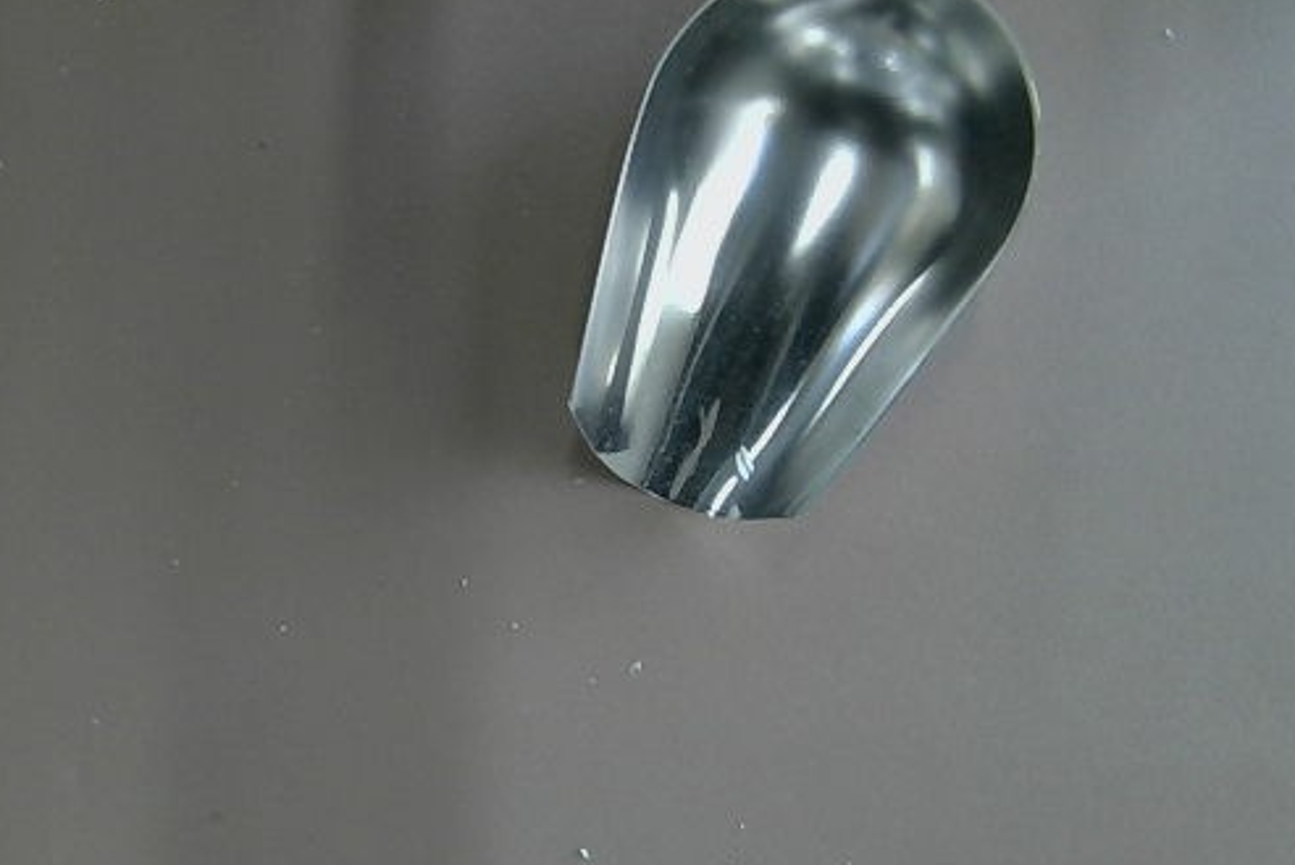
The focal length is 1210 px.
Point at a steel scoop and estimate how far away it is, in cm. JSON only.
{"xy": [807, 264], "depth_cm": 31.6}
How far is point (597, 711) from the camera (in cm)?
34.3
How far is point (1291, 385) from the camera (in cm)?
33.1
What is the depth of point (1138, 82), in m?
0.332
